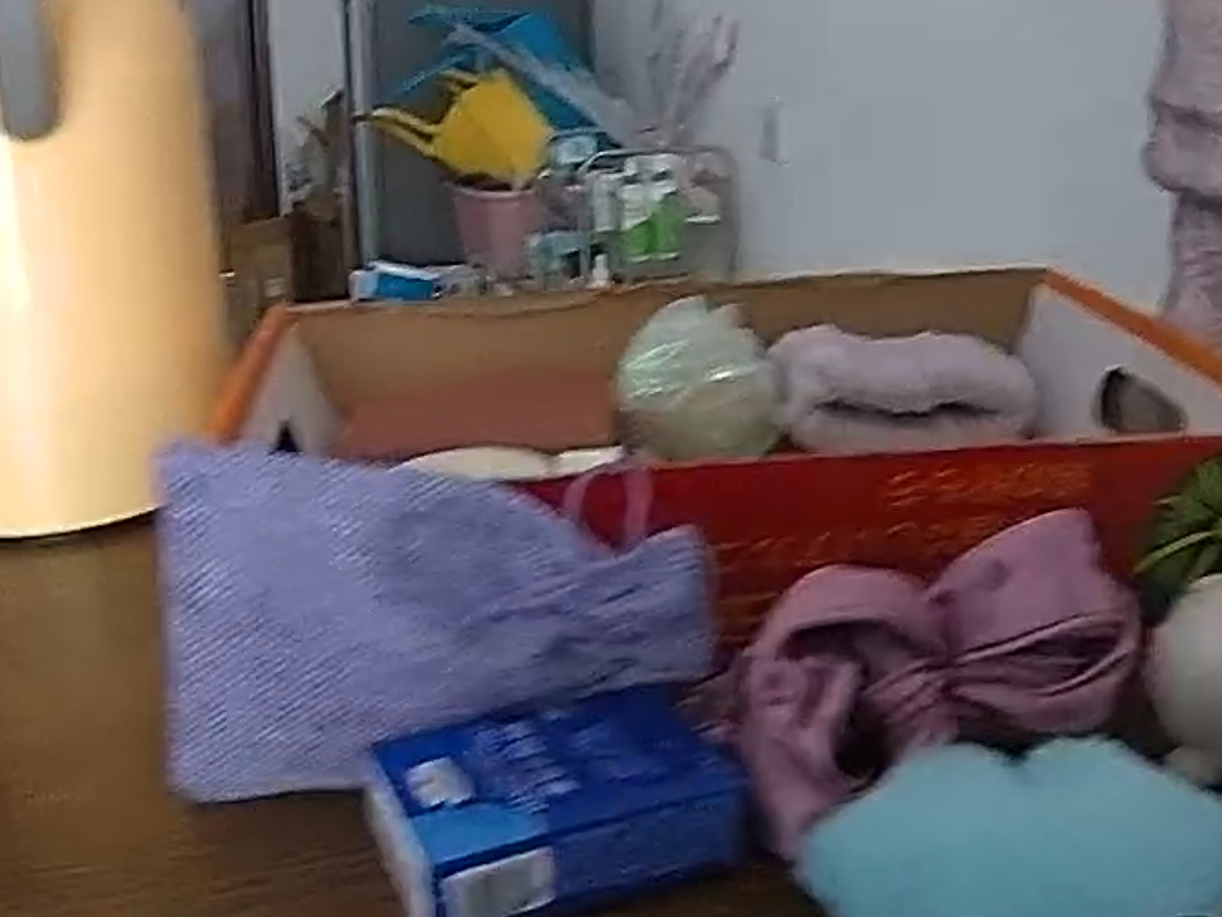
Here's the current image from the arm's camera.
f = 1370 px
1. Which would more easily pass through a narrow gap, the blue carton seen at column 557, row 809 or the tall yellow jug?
The blue carton.
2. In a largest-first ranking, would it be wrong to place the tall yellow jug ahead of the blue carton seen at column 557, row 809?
No.
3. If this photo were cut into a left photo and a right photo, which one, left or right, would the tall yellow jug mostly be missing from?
Right.
